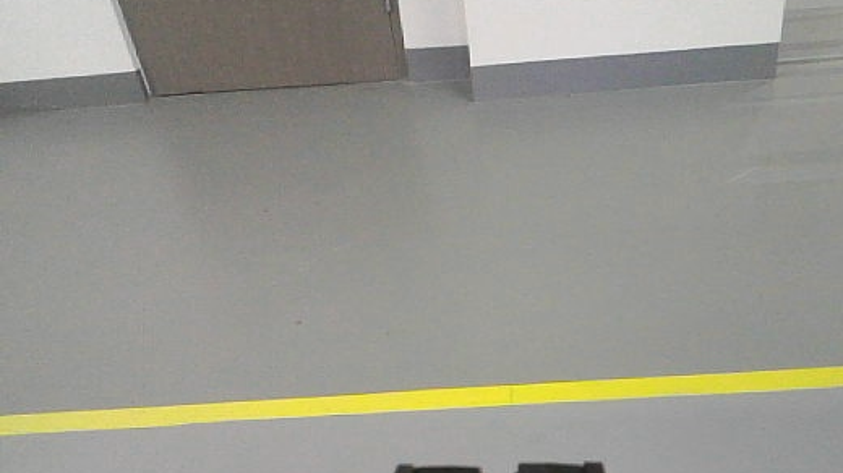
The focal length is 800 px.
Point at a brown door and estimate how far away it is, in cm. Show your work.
Pixel: (260, 23)
Edge pixels: (127, 29), (401, 29)
Apparent size = 401 − 127 = 274 px
True size ≈ 95.0 cm
Depth = focal length × true size ÷ apparent size = 800 × 95.0 ÷ 274 = 277.4 cm
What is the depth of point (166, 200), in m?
2.268
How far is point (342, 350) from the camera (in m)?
1.621
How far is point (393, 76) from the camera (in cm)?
284.9
